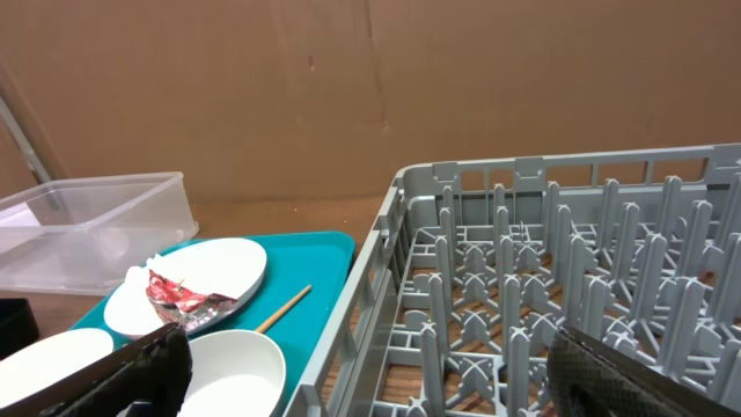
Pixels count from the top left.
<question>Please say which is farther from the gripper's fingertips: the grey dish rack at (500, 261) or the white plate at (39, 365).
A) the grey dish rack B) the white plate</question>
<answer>B) the white plate</answer>
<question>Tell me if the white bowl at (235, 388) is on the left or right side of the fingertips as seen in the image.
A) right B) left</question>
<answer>B) left</answer>
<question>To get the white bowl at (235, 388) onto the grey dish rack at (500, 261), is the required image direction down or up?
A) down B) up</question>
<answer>B) up</answer>
